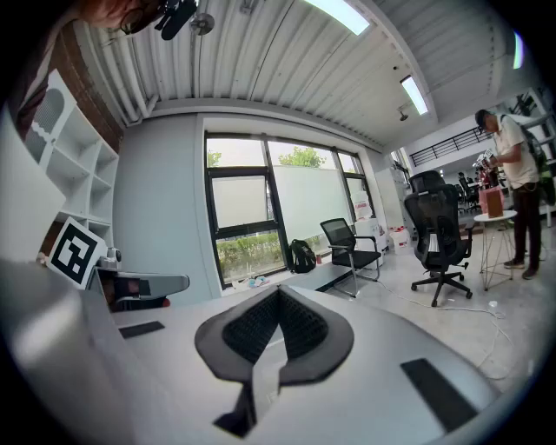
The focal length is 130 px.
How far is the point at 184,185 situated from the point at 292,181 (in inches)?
61.50

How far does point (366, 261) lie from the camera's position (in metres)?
1.297

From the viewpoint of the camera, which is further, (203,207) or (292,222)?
(292,222)

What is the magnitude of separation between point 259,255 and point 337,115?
305.2 cm

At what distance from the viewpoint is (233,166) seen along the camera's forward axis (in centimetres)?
173.5

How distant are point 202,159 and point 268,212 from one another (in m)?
1.098

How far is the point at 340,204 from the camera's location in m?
2.541

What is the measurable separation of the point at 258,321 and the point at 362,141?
4194 mm

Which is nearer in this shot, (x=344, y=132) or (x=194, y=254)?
(x=194, y=254)

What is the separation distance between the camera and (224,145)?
5.772 ft

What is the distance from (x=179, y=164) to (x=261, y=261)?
1.567m

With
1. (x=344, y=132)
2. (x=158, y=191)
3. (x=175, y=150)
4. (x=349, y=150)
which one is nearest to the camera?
(x=158, y=191)

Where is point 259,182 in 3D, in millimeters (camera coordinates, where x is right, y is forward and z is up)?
(-299, 1904, 572)

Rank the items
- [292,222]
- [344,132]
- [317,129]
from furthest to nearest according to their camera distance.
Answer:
[344,132] → [317,129] → [292,222]

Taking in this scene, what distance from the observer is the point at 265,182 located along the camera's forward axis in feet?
6.364

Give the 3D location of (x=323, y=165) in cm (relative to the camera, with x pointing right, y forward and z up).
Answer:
(93.9, 258.9, 116.2)

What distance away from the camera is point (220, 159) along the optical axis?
5.592 feet

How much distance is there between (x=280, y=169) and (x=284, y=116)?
3.039 feet

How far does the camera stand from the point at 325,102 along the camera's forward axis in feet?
5.959

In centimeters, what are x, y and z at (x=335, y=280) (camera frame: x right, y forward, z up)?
(82.4, 173.6, -87.7)

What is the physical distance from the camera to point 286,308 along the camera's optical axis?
0.094m

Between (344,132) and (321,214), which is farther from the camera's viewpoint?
(344,132)

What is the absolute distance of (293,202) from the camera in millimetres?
2054
